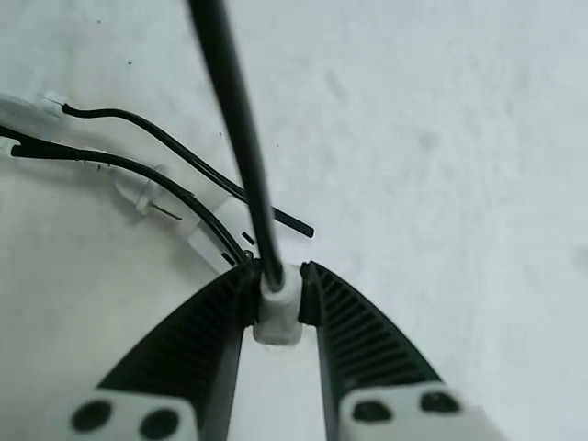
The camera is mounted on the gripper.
depth at the white plug seen at (275, 316) ... 0.124 m
measured distance the white plug seen at (275, 316) to the table seen at (440, 137) ... 0.125 m
measured depth of the table seen at (440, 137) ... 0.199 m
distance from camera to the point at (394, 406) ... 0.076 m
d(the point at (25, 251), the point at (370, 74)) ... 0.182 m
the point at (25, 251) depth ... 0.192 m
the point at (58, 52) or the point at (108, 403) farther away ... The point at (58, 52)
3D dist the point at (492, 26) to the point at (108, 403) ... 0.221 m
